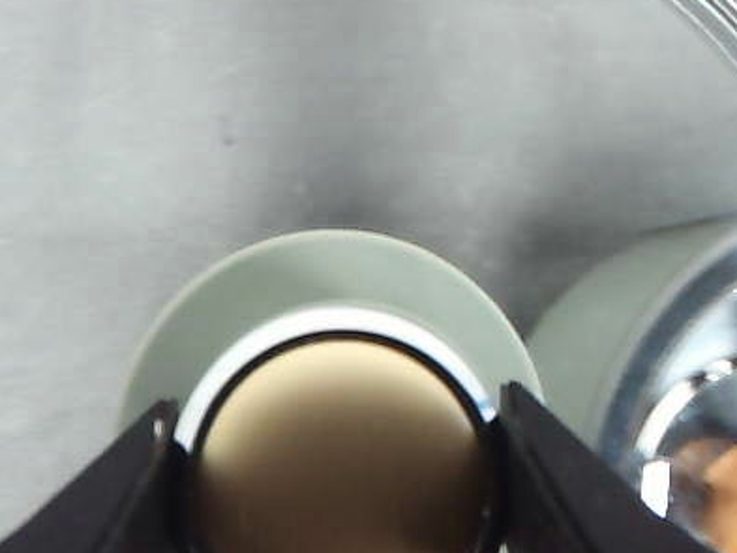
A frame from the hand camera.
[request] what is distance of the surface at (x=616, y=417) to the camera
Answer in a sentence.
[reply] Looking through the camera, the surface at (x=616, y=417) is about 276 mm away.
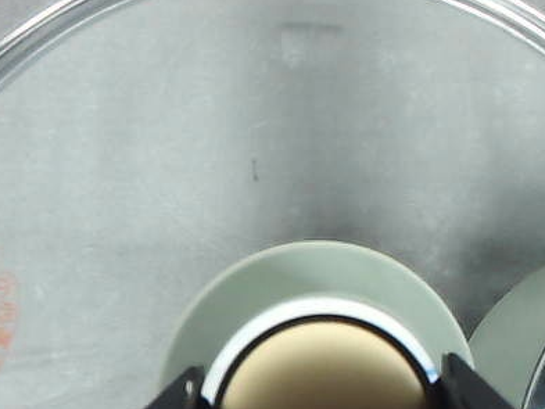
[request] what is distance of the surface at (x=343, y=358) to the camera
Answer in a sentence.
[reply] Looking through the camera, the surface at (x=343, y=358) is about 105 mm away.
